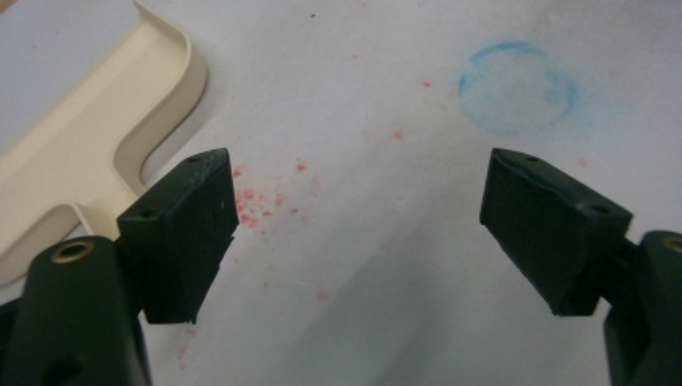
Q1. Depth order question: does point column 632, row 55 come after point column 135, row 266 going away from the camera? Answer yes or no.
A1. yes

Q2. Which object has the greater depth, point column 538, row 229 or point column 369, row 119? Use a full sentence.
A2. Measured from the camera, the farther of point column 538, row 229 and point column 369, row 119 is point column 369, row 119.

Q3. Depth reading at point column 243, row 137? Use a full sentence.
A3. The camera sees point column 243, row 137 at a depth of 0.176 meters.

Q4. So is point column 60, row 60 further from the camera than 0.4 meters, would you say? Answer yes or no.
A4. no

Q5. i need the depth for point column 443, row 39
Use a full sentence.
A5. Along the camera's viewing axis, point column 443, row 39 is 0.168 meters out.

